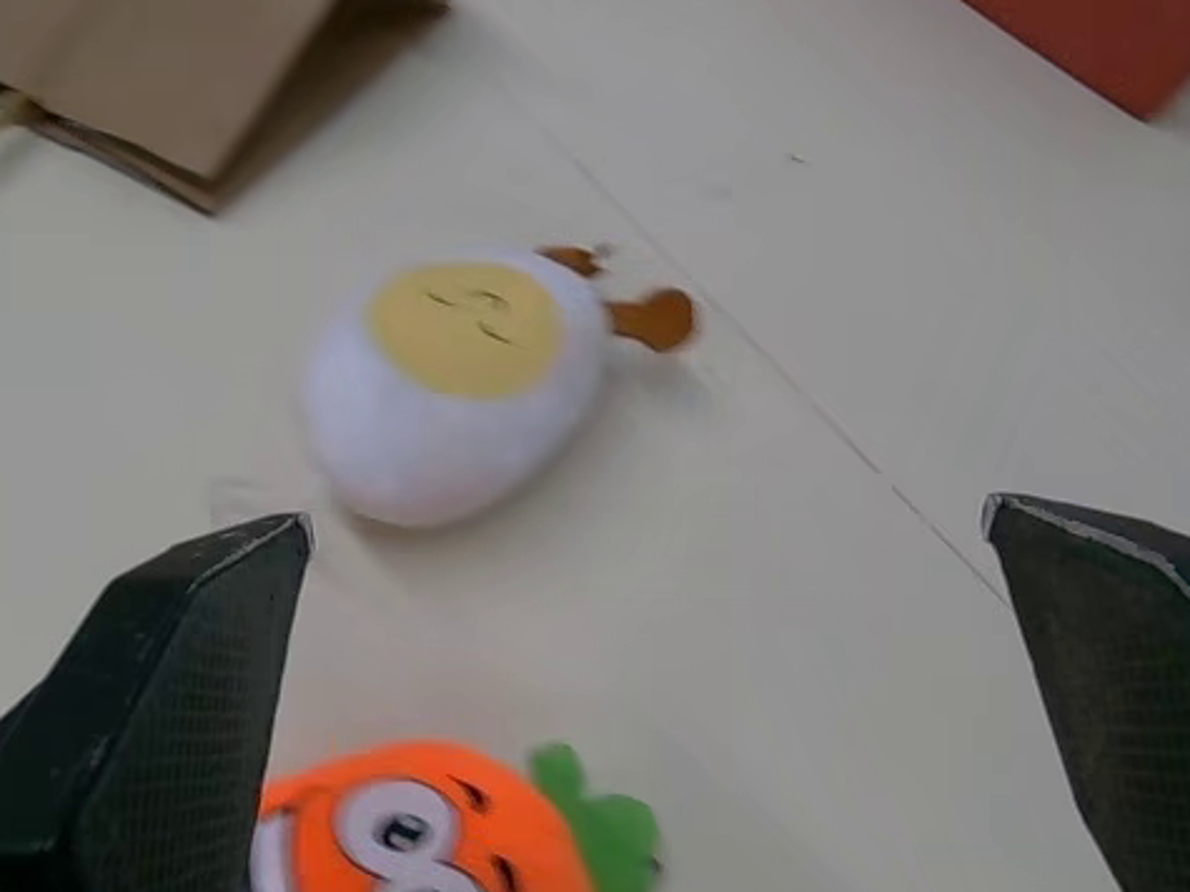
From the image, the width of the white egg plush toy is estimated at 6.0 centimetres.
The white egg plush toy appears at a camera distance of 23.2 centimetres.
